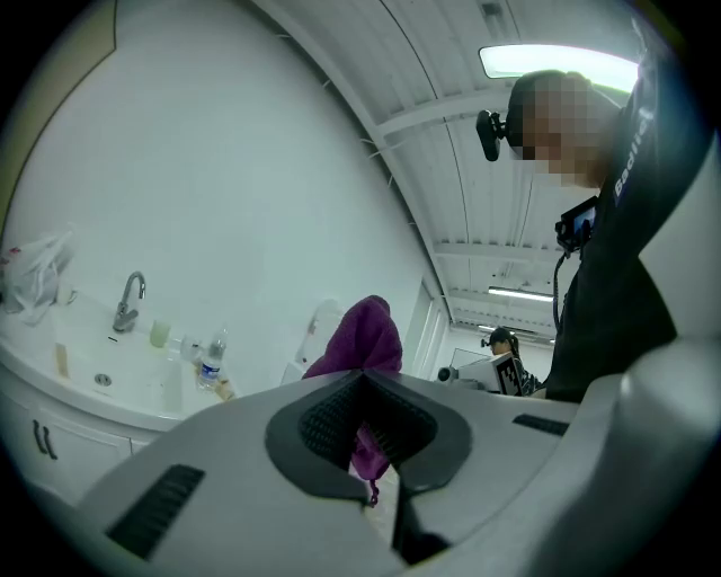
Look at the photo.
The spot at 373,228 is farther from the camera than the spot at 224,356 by 0.83 metres.
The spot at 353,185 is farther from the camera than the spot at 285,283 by 0.32 metres.
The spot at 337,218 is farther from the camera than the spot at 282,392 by 1.14 metres.
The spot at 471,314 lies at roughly 3.86 metres from the camera.
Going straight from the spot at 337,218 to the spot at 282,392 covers 1.29 metres.
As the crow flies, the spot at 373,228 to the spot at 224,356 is 1.50 metres.
